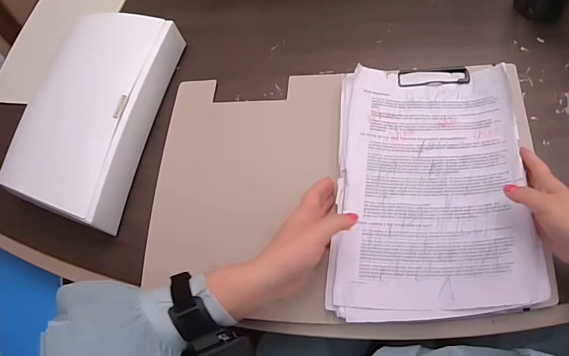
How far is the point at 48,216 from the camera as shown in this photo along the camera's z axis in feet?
1.688

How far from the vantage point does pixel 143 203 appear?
526 mm

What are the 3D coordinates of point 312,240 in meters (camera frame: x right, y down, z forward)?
(0.024, 0.056, 0.368)

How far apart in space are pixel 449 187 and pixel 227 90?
325mm

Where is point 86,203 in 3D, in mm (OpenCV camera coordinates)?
(-252, 44, 478)

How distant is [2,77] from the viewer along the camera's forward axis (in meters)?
0.681

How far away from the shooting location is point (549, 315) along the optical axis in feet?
1.195

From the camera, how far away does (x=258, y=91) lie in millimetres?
553

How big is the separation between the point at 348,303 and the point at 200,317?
0.147 metres

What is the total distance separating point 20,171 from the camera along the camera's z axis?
52.1 cm

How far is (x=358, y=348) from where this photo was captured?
1.753 feet

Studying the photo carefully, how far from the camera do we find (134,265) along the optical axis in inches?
19.54

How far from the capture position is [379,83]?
495 mm

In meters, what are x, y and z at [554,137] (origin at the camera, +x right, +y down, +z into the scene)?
(0.331, -0.037, 0.425)
